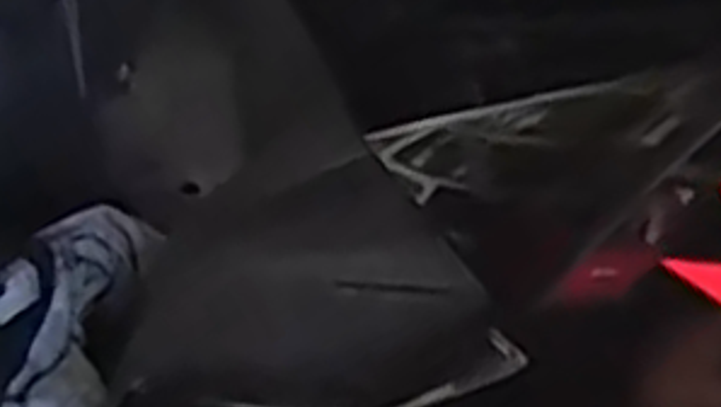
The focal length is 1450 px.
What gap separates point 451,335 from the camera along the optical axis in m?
0.382

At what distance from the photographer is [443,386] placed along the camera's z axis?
0.383 metres

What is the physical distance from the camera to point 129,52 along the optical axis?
0.985 metres

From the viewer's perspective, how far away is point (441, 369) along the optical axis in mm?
384

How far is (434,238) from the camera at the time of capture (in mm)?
386

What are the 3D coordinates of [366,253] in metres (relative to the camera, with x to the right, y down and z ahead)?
(0.001, 0.014, 0.408)

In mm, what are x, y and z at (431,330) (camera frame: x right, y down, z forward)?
(19, 34, 386)

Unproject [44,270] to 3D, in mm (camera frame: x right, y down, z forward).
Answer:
(-154, 32, 696)

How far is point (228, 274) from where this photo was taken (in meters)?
0.493

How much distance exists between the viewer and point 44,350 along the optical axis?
2.214 ft

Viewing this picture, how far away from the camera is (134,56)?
0.991 m

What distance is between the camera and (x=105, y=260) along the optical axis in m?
0.732
